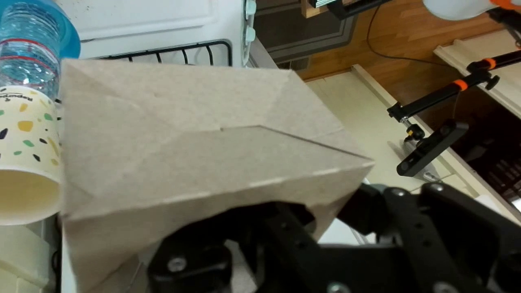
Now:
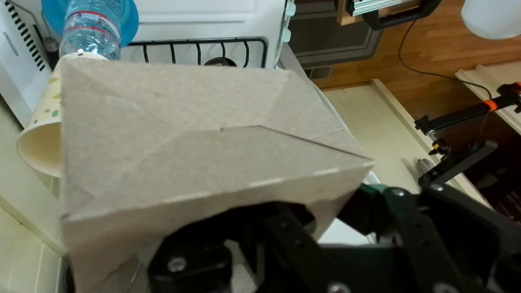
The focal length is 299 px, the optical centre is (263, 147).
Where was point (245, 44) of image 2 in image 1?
[208, 48]
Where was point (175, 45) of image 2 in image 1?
[134, 58]
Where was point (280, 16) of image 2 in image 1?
[239, 16]
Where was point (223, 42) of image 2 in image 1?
[184, 49]
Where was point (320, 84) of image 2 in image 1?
[301, 76]
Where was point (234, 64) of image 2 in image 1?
hidden
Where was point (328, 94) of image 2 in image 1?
[311, 85]
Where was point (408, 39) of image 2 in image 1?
[383, 21]
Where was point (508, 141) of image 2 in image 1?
[492, 111]
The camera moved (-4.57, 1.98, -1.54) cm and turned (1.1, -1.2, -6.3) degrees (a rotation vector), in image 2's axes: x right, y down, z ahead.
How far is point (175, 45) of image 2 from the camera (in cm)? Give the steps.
In image 1: (134, 58)
Lens distortion: small
With the camera's turn undone = (134, 58) rotated by (-1.1, 1.2, 6.3) degrees = (152, 52)
Shift in x = 152 - 175 = -23 px
Pixels from centre = 152 - 263 = -111 px
Depth = (focal length * move right - pixels from centre * move ahead) / shift = (299 * (-4.57) - (-111) * (-1.54)) / (-23) = (-1366.43 - 170.94) / (-23) = -1537.37 / (-23) = 66.8 cm
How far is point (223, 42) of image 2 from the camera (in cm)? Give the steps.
In image 1: (184, 49)
Lens distortion: small
With the camera's turn undone = (184, 49) rotated by (-1.1, 1.2, 6.3) degrees = (202, 48)
Shift in x = 202 - 223 = -21 px
Pixels from centre = 202 - 263 = -61 px
Depth = (focal length * move right - pixels from centre * move ahead) / shift = (299 * (-4.57) - (-61) * (-1.54)) / (-21) = (-1366.43 - 93.94) / (-21) = -1460.37 / (-21) = 69.5 cm
